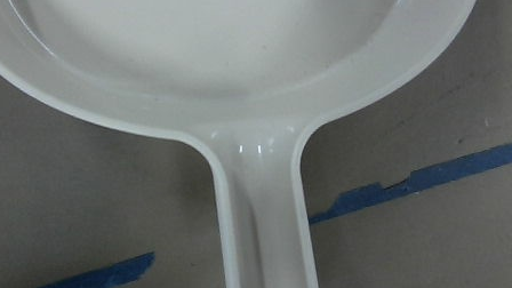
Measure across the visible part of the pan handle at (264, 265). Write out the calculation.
Actual span ≈ 2.9 cm
Edges: (226, 270), (313, 259)
Span in the image = √((313 - 226)² + (270 - 259)²) = 88 px
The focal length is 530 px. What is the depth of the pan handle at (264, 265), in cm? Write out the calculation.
Depth = focal length × actual span / span in the image = 530 × 2.9 / 88 = 17.5 cm
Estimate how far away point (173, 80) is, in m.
0.239
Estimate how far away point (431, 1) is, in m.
0.220
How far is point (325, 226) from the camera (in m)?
0.249
